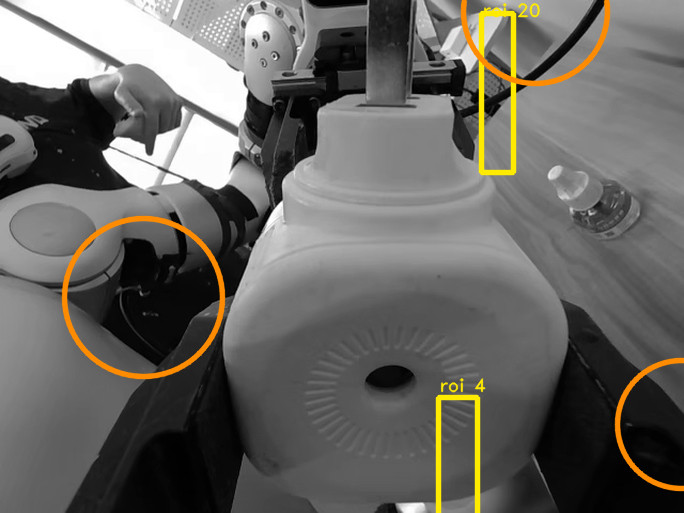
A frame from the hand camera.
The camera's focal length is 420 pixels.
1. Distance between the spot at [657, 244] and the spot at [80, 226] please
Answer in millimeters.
410
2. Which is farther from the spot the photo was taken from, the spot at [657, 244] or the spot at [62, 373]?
spot at [657, 244]
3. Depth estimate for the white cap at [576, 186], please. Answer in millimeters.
336
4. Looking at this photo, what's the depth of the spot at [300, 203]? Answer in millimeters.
68
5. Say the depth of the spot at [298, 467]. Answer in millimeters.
77
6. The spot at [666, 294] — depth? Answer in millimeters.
304
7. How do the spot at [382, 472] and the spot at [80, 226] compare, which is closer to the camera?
spot at [382, 472]
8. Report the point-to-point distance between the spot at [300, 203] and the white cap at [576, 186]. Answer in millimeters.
337
